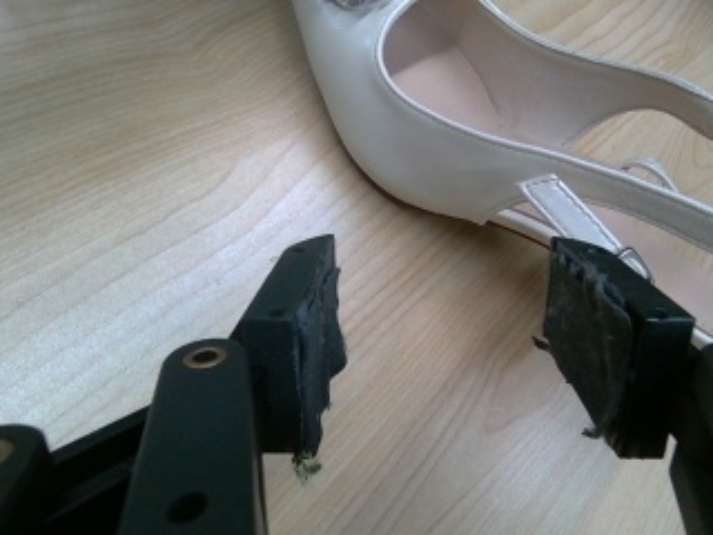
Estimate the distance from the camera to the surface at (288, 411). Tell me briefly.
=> I'd say 7.8 centimeters.
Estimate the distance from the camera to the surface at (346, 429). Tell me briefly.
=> Estimated at 15.7 centimeters.
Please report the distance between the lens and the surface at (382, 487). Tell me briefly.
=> Its depth is about 15.4 centimeters.
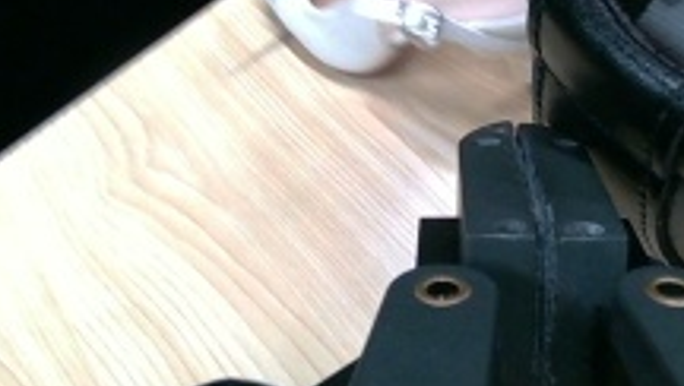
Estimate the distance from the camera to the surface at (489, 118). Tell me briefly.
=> I'd say 33.0 centimeters.
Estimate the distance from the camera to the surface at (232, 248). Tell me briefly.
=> Estimated at 34.4 centimeters.
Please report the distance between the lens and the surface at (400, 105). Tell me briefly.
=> Its depth is about 35.7 centimeters.
